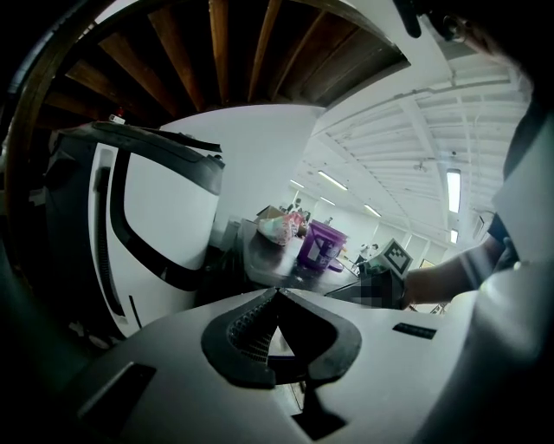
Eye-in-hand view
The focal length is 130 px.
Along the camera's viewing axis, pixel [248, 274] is 28.1 centimetres out.
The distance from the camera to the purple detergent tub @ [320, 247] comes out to 46.5 centimetres.
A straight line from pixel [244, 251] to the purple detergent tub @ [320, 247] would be 27.3 centimetres long.
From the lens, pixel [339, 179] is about 387.7 centimetres away.
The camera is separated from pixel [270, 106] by 126.7 centimetres.
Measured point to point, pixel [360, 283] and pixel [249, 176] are 154.2 centimetres apart.
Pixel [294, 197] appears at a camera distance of 578.5 centimetres.
